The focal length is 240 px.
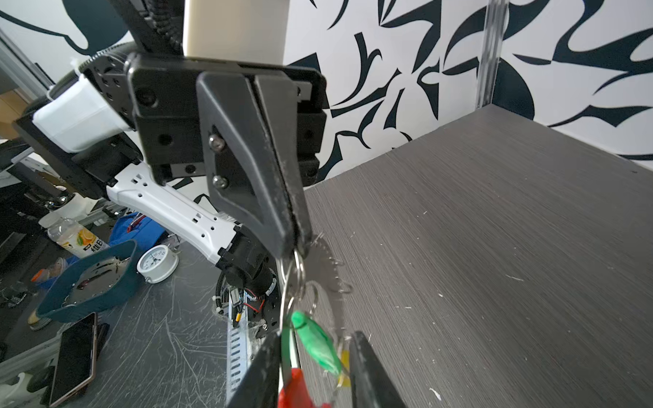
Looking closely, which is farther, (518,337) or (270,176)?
(518,337)

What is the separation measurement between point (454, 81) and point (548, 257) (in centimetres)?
53.5

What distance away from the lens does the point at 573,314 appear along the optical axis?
14.07 inches

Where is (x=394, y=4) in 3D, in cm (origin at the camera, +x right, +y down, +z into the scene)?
(15.7, -43.9, 58.2)

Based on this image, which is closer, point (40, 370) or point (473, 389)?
point (473, 389)

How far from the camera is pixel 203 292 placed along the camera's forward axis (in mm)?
549

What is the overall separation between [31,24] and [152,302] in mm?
562

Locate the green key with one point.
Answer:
[318,347]

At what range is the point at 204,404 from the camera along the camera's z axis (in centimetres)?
39.4

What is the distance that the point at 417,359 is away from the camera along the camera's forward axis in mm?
367

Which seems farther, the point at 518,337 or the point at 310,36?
the point at 310,36

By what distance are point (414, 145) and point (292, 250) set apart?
70.2 centimetres

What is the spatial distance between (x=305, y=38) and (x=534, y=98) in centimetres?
60.1

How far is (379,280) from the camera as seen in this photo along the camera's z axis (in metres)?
0.465

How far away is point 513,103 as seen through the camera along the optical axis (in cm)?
71.6

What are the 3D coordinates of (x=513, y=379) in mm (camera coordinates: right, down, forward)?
(241, 212, 327)

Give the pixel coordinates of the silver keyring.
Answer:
[300,276]

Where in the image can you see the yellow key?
[344,360]

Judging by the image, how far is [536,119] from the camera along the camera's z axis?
26.40 inches

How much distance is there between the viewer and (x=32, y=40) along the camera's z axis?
429mm
